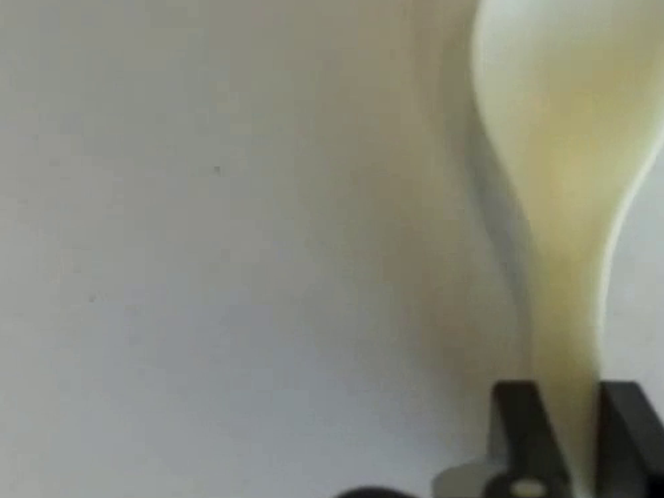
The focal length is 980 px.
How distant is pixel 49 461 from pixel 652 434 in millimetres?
117

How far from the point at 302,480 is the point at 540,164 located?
0.074 meters

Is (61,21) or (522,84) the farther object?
(61,21)

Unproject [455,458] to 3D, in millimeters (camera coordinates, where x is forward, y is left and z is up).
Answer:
(181, -23, -40)

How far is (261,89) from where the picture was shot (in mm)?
193

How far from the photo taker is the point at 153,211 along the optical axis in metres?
0.195

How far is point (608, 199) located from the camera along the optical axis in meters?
0.171

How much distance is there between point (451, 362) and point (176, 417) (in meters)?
0.055

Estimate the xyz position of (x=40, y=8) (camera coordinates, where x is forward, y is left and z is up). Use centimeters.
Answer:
(20.2, 5.7, 4.7)

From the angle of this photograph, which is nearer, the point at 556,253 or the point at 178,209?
the point at 556,253

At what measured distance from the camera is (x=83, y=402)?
195 millimetres

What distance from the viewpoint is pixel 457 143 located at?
18.6 centimetres

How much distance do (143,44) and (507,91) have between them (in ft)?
0.237

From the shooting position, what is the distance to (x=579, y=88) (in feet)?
0.571

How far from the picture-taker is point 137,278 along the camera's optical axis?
0.195 m

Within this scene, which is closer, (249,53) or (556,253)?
(556,253)

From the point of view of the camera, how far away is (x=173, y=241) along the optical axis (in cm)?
19.4

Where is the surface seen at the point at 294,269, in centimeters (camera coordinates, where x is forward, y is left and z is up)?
(18.9, 0.7, -0.4)

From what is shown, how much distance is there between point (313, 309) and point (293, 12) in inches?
2.25

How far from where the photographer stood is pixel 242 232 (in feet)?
0.629

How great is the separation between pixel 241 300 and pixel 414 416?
0.132ft
